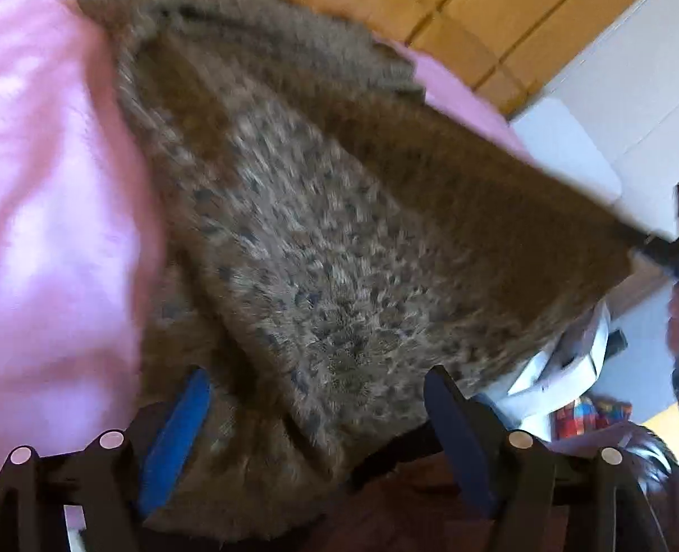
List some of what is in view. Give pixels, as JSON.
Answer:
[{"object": "furry garment", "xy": [318, 243]}]

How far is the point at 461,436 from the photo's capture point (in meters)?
0.079

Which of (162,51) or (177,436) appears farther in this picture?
(162,51)

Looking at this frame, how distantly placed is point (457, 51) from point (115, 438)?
39.06 inches

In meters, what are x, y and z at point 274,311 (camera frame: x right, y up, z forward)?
(-0.029, -0.016, 0.153)

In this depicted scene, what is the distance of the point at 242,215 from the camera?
0.549ft

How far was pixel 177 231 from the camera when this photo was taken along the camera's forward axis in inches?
6.13

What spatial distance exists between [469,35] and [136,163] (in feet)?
2.910

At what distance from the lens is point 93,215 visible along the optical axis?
0.131 meters

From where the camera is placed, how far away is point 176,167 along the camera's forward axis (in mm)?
164

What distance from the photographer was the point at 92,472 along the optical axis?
0.169ft

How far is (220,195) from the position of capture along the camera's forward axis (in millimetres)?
167

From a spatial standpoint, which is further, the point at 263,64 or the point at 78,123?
the point at 263,64

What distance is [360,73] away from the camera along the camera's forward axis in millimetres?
346

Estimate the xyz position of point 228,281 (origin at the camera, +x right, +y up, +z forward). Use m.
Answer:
(-0.050, -0.002, 0.151)

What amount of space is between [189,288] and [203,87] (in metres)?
0.146

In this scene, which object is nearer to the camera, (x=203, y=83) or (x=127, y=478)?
(x=127, y=478)

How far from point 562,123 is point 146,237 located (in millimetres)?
1346
